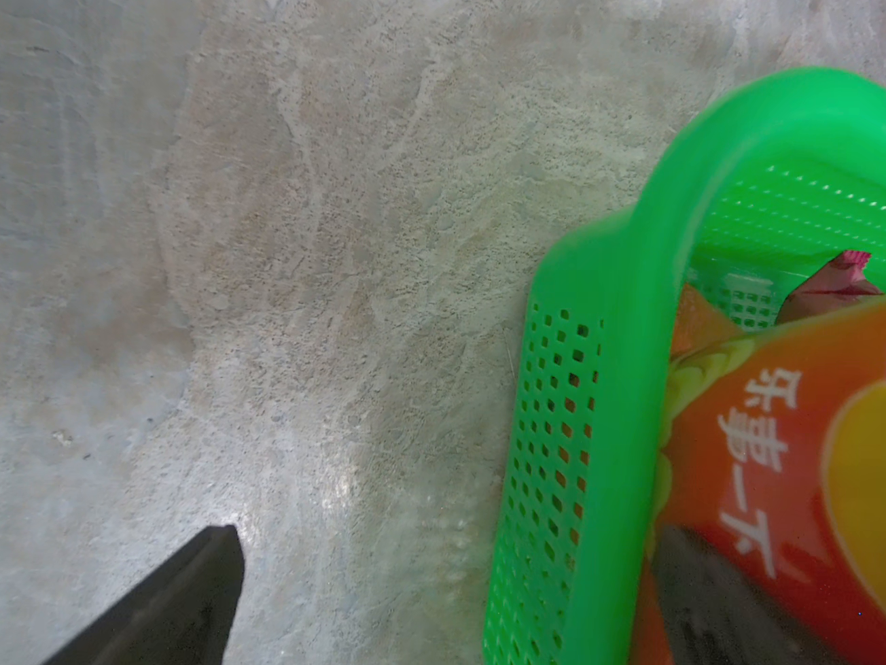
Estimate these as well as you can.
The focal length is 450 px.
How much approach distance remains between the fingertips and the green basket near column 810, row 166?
Around 8.2 centimeters to go.
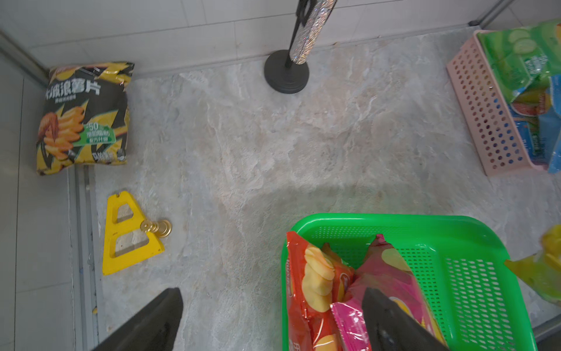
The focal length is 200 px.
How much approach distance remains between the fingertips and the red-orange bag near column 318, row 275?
Around 8.2 centimeters to go.
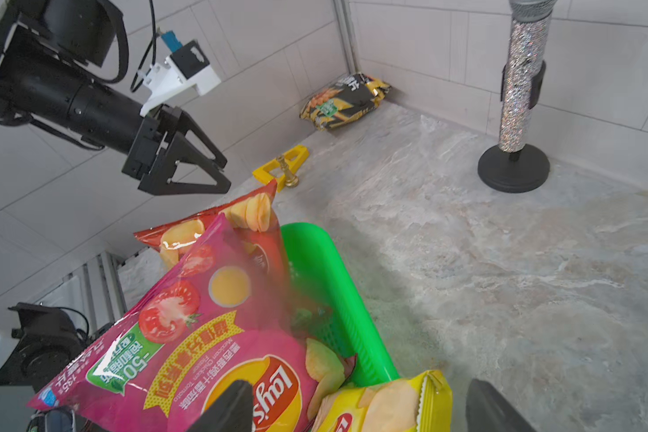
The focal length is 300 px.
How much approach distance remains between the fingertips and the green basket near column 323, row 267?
Around 27.6 centimeters to go.
